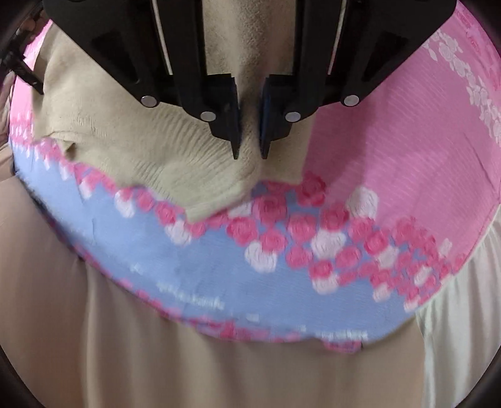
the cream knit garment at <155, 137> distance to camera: 0.143 m
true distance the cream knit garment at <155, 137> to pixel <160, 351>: 0.338 m
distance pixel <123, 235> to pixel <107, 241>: 0.051 m
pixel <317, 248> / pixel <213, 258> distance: 0.118 m
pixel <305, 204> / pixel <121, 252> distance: 0.276 m
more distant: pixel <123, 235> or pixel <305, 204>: pixel <123, 235>
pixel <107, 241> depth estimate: 0.243 m
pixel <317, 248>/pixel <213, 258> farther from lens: pixel <213, 258>
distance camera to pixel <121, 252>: 0.245 m
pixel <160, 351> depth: 0.232 m
